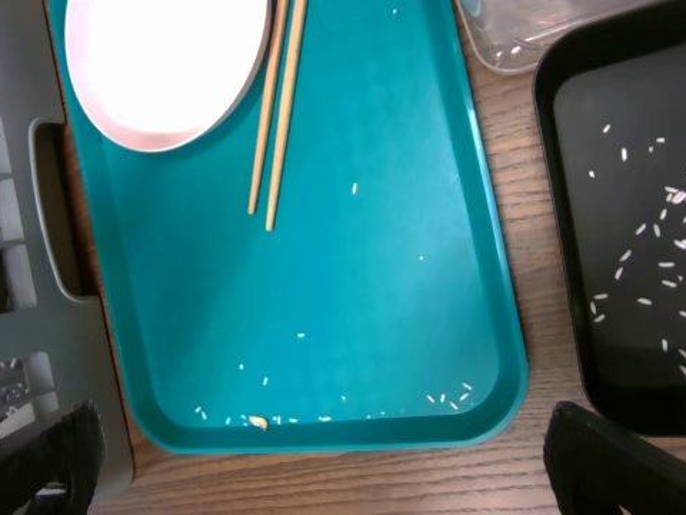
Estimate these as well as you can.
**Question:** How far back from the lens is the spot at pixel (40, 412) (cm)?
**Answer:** 33.6cm

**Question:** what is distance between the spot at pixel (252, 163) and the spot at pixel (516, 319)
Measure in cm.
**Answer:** 19.6cm

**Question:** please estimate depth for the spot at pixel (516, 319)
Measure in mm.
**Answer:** 252mm

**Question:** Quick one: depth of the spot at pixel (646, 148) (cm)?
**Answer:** 23.7cm

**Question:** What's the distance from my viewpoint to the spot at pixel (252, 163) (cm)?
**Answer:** 32.0cm

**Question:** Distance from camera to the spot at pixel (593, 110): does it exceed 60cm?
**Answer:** no

